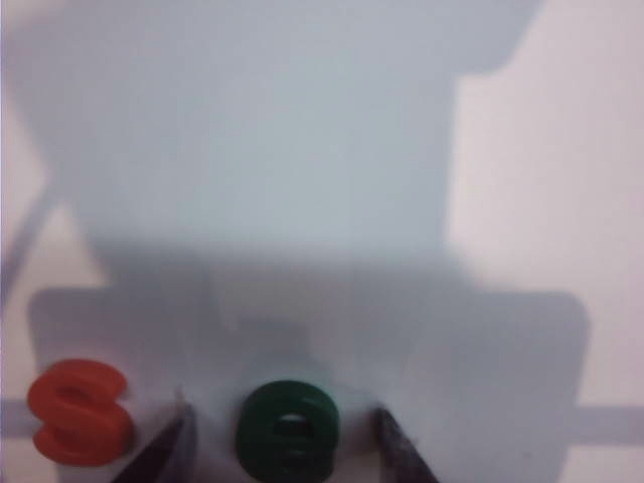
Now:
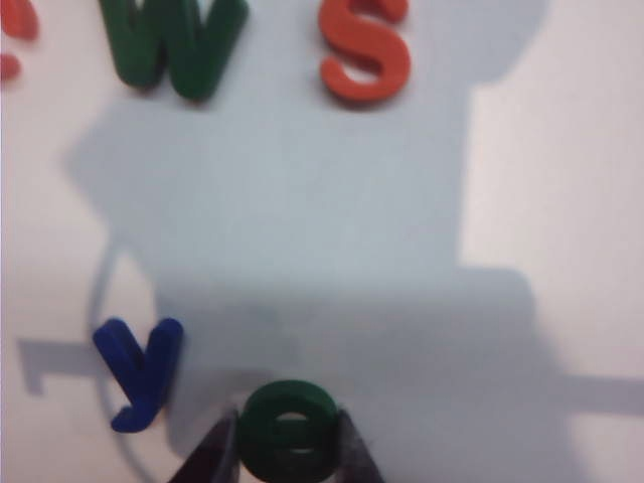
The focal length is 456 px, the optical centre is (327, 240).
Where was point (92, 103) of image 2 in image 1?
out of view
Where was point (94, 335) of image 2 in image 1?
out of view
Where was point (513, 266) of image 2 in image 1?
out of view
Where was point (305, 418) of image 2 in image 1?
moved
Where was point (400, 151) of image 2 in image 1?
out of view
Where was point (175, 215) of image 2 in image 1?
out of view
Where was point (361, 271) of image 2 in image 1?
out of view
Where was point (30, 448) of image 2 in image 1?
out of view
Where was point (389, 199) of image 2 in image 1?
out of view
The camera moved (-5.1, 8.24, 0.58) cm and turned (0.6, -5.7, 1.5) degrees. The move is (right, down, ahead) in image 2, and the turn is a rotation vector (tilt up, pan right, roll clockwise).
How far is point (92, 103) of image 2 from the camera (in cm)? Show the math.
Same point in image 1: out of view, so can't triangulate
Depth by eye ≈ 11.0 cm
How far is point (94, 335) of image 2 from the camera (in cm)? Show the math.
Same point in image 1: out of view, so can't triangulate
Depth by eye ≈ 12.2 cm
